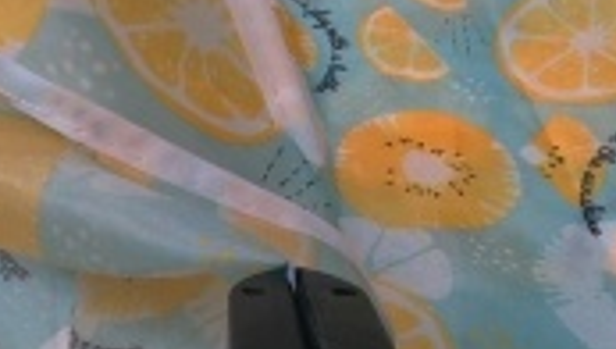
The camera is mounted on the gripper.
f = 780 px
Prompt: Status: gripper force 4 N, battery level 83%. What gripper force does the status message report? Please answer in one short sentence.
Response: The reported gripper force is 4 N.

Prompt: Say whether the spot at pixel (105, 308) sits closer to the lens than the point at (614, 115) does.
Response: yes

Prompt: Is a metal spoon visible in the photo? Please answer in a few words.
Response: No, none is visible.

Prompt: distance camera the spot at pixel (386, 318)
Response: 0.181 m

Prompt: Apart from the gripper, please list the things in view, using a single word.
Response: Fabric

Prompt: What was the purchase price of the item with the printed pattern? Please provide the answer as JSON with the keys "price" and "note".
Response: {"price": null, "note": "The price cannot be determined from the photo."}

